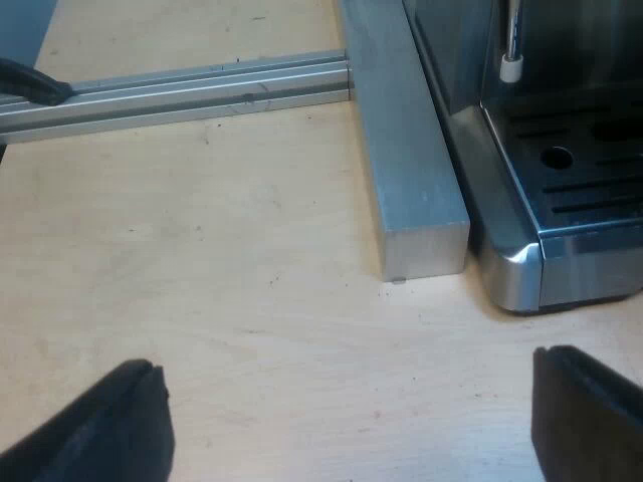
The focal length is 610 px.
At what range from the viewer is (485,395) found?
1.118ft

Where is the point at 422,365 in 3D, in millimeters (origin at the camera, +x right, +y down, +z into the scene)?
(54, 63, 354)

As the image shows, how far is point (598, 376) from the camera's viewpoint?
101 mm

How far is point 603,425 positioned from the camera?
0.300ft

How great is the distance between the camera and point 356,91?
43.9 centimetres

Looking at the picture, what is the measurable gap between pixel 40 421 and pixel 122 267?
11.1 centimetres

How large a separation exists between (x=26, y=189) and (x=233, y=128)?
165mm

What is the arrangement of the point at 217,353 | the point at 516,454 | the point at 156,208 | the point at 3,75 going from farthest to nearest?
the point at 3,75 → the point at 156,208 → the point at 217,353 → the point at 516,454

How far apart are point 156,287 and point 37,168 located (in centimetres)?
16.9

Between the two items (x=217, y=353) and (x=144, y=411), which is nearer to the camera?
(x=144, y=411)

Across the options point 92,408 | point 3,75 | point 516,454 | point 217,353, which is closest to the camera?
point 92,408

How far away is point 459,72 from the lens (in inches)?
15.44

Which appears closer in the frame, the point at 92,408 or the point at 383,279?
the point at 92,408

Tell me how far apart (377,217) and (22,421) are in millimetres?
239

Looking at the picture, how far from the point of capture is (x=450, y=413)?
0.335 m

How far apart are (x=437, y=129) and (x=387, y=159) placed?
0.044 meters

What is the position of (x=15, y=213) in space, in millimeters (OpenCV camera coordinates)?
(-232, -32, 454)

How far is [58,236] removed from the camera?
437mm

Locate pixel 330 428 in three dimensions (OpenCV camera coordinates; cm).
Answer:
(0.0, 9.4, 33.4)

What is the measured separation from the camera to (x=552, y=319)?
0.368 m

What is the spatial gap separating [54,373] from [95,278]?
7.0 centimetres

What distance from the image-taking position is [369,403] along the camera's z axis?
0.342 meters

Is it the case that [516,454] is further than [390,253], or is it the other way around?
[390,253]
